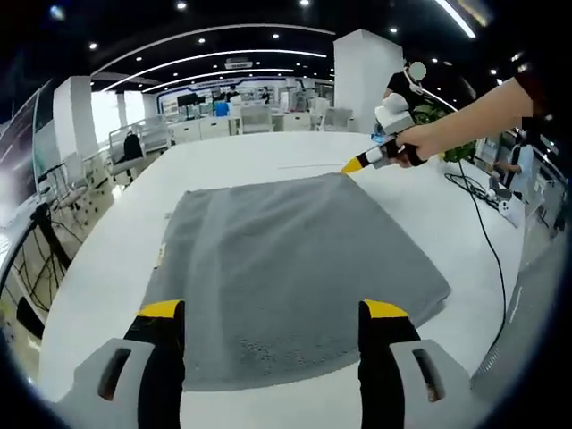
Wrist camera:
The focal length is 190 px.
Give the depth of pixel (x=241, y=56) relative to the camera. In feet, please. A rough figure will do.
14ft

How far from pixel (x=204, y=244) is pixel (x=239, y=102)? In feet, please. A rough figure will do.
11ft

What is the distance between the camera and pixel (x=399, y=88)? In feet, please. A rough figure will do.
4ft

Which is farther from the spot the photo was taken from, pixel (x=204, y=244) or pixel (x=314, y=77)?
pixel (x=314, y=77)

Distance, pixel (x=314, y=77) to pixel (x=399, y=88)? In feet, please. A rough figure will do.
18ft

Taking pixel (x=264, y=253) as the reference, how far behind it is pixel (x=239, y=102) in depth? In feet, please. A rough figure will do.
8ft

